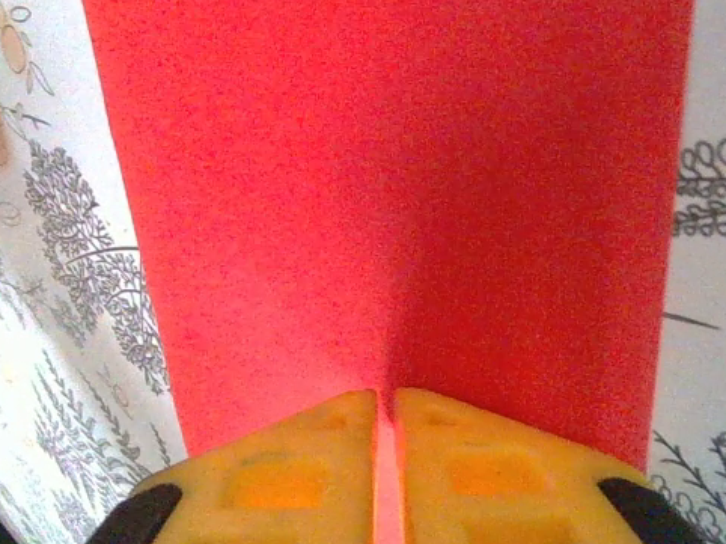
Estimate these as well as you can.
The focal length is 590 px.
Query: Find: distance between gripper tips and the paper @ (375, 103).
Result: 50 millimeters from the fingertips.
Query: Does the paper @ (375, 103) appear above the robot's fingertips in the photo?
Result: Yes.
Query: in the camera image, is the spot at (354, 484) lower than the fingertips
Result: Yes.
